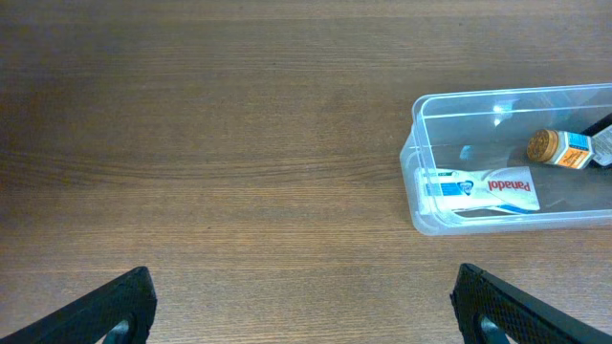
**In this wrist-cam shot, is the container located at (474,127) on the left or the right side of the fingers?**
Right for the container located at (474,127).

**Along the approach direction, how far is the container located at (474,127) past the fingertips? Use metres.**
I'd say 0.277 metres.

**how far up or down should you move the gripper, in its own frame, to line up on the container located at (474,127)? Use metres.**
You'd move 0.039 metres down.

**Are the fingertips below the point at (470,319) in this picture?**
No.

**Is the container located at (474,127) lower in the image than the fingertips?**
No.

